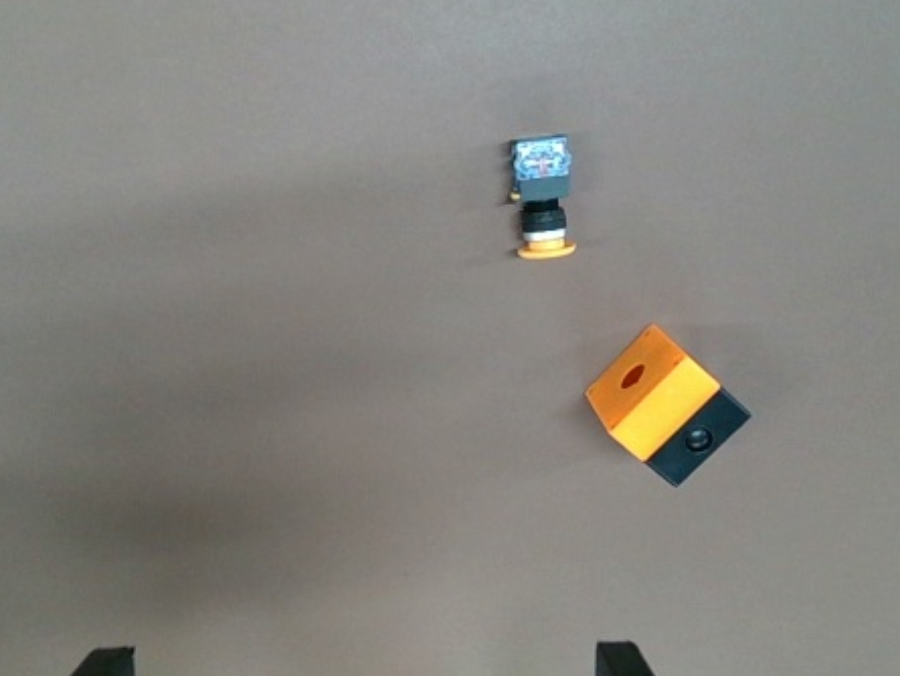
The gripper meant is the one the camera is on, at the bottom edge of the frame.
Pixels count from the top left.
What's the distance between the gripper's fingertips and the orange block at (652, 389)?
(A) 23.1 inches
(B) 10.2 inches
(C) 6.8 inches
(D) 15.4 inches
D

